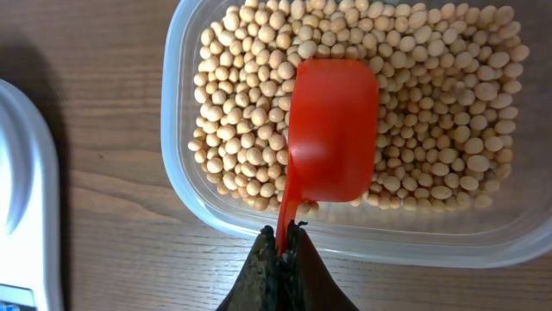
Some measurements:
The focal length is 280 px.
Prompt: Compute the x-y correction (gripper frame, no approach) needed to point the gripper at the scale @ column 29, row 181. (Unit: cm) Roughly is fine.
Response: To center the scale @ column 29, row 181 on the tool axis, the gripper moves 18 cm left and 3 cm down.

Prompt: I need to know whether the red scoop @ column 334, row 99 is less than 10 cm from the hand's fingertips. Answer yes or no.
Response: yes

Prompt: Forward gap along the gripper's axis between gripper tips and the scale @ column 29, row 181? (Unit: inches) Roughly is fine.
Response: About 4 in.

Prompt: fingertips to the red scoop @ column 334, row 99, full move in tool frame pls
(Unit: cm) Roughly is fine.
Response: Shift 2 cm right, 5 cm up and 3 cm forward.

